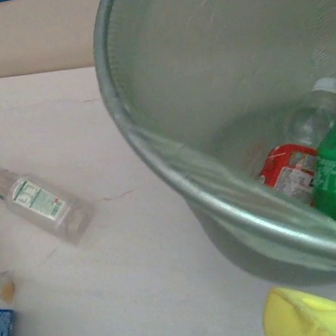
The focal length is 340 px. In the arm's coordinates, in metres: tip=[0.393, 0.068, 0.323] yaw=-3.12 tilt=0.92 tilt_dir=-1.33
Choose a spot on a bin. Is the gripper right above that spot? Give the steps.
Bin: at (209, 183)
Spot straight below the gripper: (204, 328)
Offset right in the image ≈ 0.025 m
Offset up in the image ≈ 0.045 m
Image right, in the arm's axes = (cos(yaw), sin(yaw)) = (cos(-3.12), sin(-3.12)) = (-1.000, -0.022)
Image up, in the arm's axes = (-sin(yaw), cos(yaw)) = (0.022, -1.000)
Move = offset right × image right + offset up × image up = 0.025 × (-1.000, -0.022) + 0.045 × (0.022, -1.000) = (-0.024, -0.046) m
Target = tip + move = (0.393, 0.068) + (-0.024, -0.046) = (0.369, 0.022) m
Length of the move = √((-0.024)² + (-0.046)²) = 0.052 m
Lined up (within 0.02 m)? 0.052 ≥ 0.02, so no
